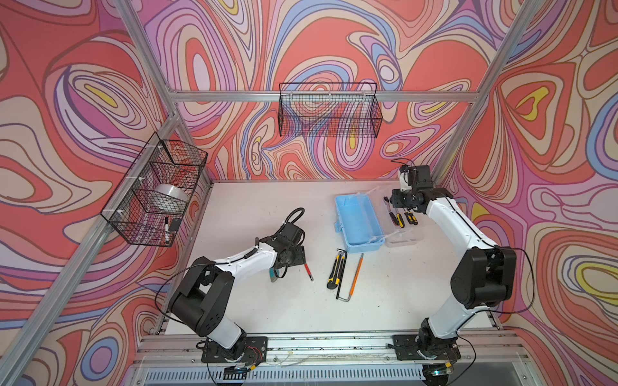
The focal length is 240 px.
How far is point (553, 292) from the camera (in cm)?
65.4
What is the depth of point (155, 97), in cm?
86.2
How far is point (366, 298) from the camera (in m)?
0.858
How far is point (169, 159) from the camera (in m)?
0.895
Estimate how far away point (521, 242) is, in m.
0.750
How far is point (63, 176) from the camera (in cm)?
53.1
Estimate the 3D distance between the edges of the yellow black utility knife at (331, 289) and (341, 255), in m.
0.139
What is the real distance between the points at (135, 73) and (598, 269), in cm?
138.9
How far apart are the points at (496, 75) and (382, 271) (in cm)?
83.2
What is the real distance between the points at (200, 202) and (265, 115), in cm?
55.6
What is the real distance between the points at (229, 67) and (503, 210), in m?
1.098
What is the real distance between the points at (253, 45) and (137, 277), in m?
0.866
